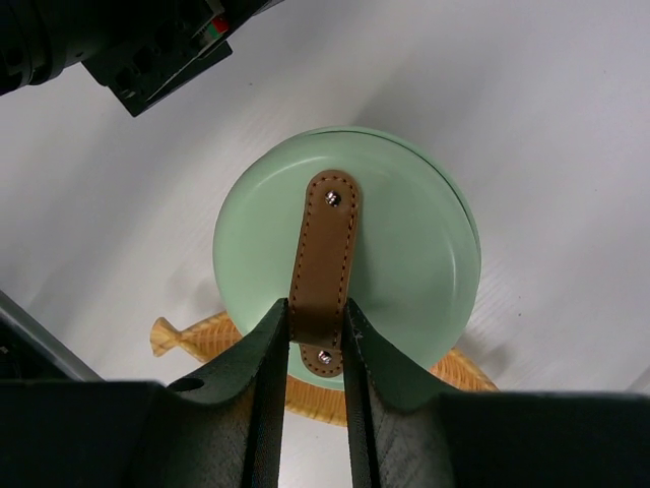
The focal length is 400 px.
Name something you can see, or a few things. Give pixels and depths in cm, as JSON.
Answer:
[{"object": "lid", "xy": [406, 244], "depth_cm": 14.5}]

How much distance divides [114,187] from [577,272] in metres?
0.38

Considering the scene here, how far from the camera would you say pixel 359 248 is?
0.480 feet

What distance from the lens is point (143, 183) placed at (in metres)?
0.33

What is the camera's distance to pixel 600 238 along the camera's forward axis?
293mm

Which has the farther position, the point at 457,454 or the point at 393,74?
the point at 393,74

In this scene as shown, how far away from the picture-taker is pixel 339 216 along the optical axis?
0.455 ft

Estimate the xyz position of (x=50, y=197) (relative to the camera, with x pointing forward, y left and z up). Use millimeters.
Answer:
(347, 242, 44)

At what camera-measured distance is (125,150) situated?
329mm

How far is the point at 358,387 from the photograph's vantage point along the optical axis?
9.5 cm

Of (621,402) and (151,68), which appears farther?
(151,68)

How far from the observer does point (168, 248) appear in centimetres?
34.1

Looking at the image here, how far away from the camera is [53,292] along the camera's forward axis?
36.6cm

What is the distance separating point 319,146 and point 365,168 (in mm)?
18

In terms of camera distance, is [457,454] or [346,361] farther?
[346,361]

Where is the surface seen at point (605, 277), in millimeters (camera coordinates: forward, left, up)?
(298, -213, -22)

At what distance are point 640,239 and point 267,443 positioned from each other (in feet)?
1.05

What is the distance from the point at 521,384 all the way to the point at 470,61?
255 mm
